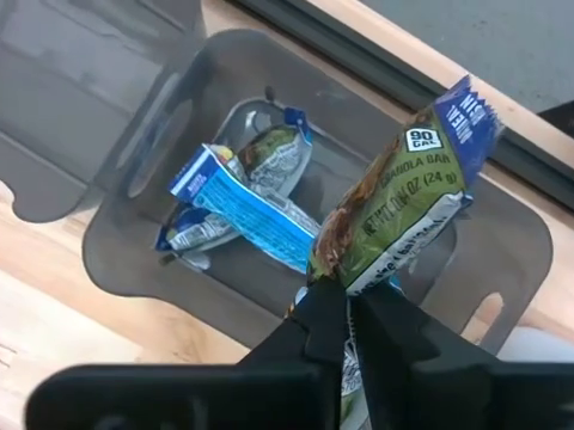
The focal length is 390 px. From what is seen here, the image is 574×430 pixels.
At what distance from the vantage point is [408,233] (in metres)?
0.08

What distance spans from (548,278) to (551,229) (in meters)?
0.04

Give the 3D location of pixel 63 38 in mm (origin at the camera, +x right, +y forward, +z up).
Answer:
(-145, 260, 115)

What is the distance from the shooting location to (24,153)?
0.26 meters

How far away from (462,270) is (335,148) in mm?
120

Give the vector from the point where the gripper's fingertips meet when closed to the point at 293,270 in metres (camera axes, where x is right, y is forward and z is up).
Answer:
(-0.012, 0.155, -0.019)

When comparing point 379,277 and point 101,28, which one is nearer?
point 379,277

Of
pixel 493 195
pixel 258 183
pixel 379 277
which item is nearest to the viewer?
pixel 379 277

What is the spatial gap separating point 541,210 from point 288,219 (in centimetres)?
17.9

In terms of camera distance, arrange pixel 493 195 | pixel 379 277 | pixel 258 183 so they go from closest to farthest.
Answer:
pixel 379 277 → pixel 258 183 → pixel 493 195

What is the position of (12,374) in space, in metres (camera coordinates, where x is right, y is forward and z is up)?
(-0.185, 0.270, -0.108)

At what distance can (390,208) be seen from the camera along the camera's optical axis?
8.5cm

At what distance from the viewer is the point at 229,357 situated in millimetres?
268

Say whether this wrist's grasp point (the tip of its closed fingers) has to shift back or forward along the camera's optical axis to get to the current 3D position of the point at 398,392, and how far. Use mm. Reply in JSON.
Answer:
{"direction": "back", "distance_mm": 46}

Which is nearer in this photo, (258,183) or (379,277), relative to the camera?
(379,277)

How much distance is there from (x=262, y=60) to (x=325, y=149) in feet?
0.23

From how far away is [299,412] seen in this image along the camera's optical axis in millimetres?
36

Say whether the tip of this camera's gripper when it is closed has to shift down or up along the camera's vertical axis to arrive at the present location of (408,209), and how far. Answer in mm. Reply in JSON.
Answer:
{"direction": "up", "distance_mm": 20}

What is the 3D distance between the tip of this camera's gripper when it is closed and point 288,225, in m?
0.12

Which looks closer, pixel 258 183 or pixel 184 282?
pixel 258 183

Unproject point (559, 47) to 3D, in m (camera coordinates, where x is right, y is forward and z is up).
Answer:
(0.704, 0.960, 0.435)

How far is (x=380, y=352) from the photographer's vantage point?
71 millimetres

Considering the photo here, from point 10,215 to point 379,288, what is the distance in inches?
10.65

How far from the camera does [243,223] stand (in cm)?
22.2

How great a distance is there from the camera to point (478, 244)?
0.842 feet

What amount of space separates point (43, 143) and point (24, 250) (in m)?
0.07

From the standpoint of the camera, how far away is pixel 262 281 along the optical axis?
0.27 m
